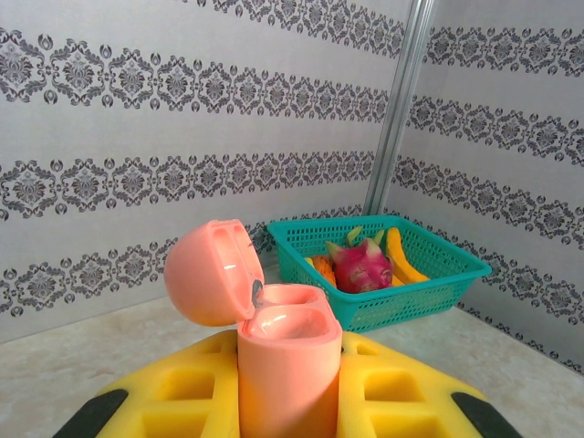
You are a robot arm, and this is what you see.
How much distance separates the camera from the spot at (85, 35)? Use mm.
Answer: 399 mm
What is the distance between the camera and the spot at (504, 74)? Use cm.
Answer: 65.1 cm
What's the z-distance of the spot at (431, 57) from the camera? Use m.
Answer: 0.746 m
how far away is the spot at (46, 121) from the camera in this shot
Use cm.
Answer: 40.4 cm
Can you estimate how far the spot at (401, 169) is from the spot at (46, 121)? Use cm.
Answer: 69.4 cm
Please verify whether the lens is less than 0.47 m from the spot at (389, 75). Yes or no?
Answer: no
